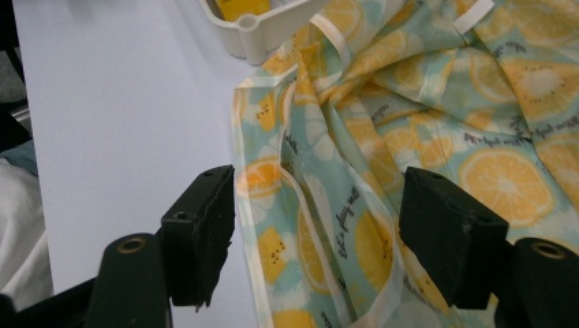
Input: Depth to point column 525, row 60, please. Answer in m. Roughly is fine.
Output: Roughly 0.18 m.
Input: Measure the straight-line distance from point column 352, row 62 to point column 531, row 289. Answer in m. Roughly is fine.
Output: They're about 0.14 m apart.
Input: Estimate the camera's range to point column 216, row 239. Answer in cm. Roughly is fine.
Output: Roughly 8 cm.
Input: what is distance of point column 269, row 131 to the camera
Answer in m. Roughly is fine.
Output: Maybe 0.21 m.
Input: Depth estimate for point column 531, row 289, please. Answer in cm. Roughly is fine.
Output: Looks like 5 cm.
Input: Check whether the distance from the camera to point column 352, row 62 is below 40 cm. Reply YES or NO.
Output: YES
